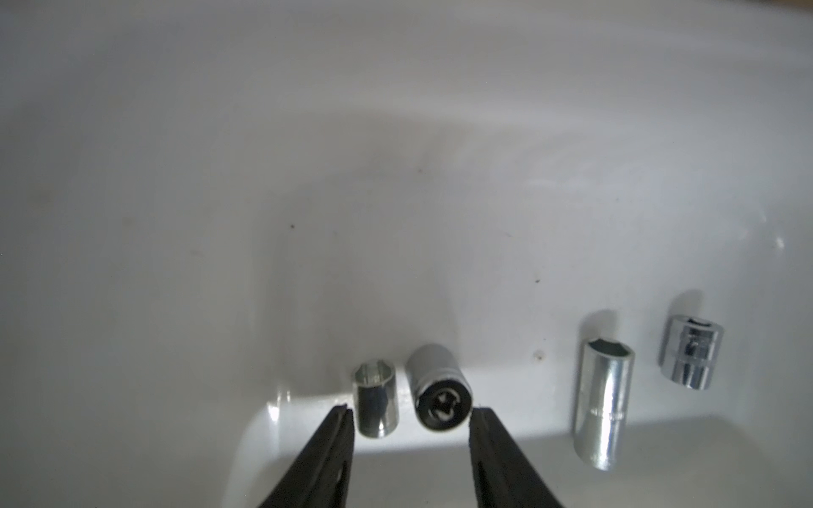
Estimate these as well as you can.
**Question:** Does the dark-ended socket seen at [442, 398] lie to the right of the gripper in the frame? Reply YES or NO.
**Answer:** YES

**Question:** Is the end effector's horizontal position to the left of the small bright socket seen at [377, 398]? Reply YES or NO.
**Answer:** NO

